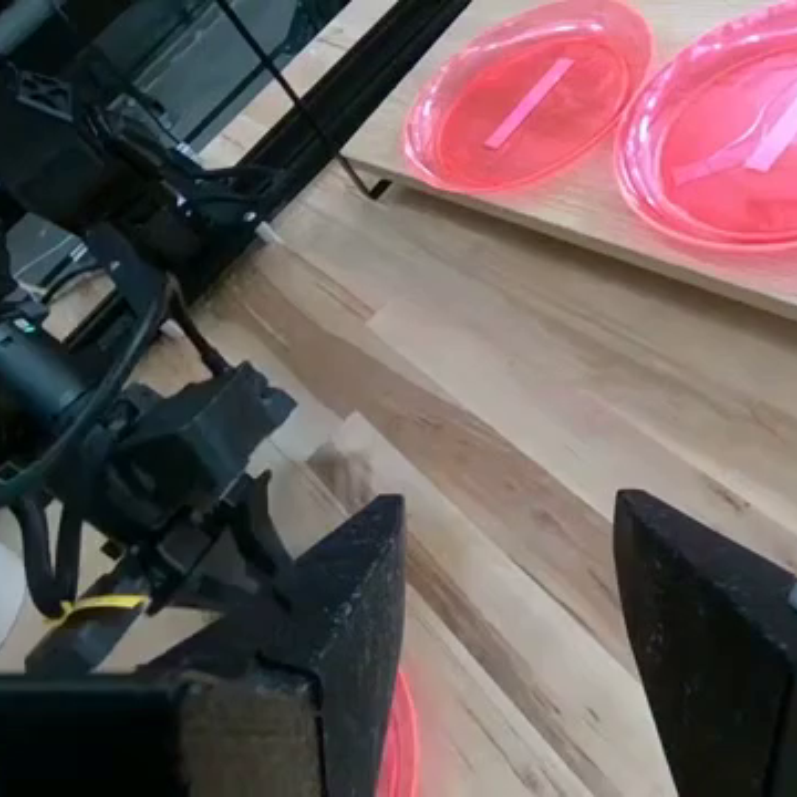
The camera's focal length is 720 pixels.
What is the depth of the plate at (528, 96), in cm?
41.4
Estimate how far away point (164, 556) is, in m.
0.31
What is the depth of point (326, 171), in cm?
59.7
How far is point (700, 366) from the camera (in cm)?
35.2
